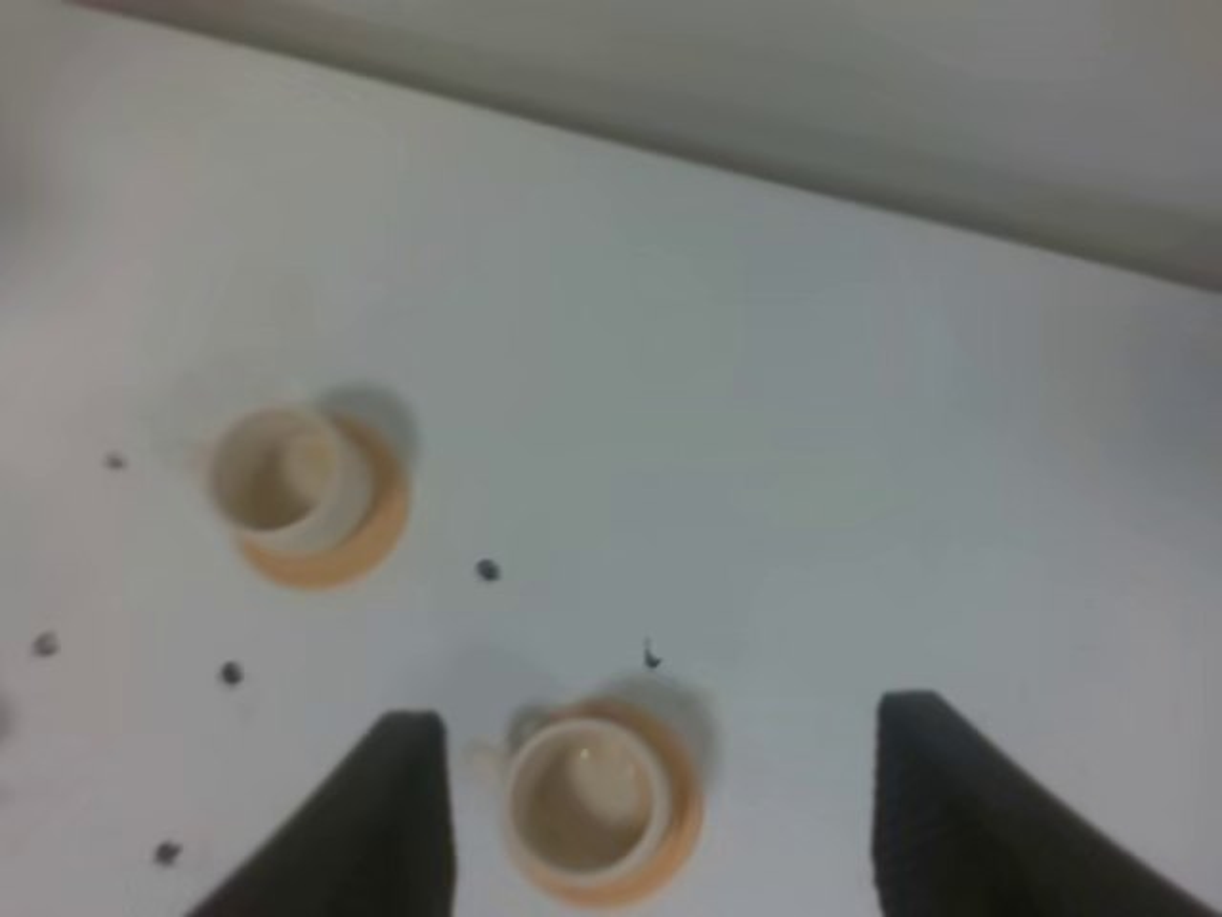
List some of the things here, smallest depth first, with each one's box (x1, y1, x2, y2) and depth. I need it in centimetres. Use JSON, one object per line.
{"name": "white cup", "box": [472, 718, 674, 888], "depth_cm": 42.1}
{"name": "round wooden coaster", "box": [525, 699, 705, 909], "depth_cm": 42.4}
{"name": "small dark pebble", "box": [153, 841, 183, 867], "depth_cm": 45.0}
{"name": "white cup", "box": [208, 407, 372, 556], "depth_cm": 45.9}
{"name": "round wooden coaster", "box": [239, 415, 411, 590], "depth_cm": 47.1}
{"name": "small dark pebble", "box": [32, 632, 59, 659], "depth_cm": 48.2}

